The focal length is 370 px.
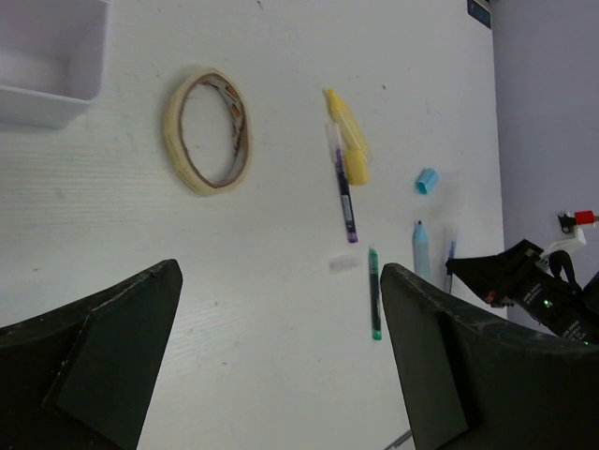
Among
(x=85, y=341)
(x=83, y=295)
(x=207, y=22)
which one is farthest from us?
(x=207, y=22)

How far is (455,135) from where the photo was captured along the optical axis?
2.044ft

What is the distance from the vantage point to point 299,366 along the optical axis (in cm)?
38.8

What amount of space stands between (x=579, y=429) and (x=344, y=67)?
1.473 ft

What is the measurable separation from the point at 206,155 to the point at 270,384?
22.9 centimetres

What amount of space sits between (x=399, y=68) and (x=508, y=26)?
1.444ft

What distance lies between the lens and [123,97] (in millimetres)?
277

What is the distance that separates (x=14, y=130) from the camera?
0.234 meters

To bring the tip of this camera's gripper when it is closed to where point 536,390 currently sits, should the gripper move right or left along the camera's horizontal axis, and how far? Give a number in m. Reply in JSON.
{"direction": "right", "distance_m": 0.042}

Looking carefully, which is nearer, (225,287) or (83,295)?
(83,295)

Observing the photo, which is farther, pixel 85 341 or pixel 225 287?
pixel 225 287

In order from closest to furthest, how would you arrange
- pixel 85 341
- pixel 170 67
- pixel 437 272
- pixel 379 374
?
1. pixel 85 341
2. pixel 170 67
3. pixel 379 374
4. pixel 437 272

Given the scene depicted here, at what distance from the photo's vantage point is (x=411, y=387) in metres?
0.112

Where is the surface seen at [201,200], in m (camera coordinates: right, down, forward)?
(-0.079, -0.024, 0.319)

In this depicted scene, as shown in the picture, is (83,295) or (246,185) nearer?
(83,295)

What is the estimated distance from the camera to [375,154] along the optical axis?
1.569 feet

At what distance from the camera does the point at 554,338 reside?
71 millimetres

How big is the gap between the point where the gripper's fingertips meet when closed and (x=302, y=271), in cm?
24.7

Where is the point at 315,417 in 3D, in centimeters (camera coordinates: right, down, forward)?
(2.6, 20.9, 40.4)

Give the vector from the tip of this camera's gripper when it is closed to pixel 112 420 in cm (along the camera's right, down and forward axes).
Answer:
(-4.2, 3.4, -5.3)

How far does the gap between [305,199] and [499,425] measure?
33.8 centimetres

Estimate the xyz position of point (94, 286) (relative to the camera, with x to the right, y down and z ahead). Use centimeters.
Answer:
(-14.3, 4.2, 26.4)

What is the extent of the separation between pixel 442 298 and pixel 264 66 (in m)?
0.326

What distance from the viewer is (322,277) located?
1.352ft

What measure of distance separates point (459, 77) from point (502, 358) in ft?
2.252

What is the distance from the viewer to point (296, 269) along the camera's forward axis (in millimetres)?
388

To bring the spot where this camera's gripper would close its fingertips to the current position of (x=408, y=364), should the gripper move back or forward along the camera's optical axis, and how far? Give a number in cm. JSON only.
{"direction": "back", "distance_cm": 3.5}
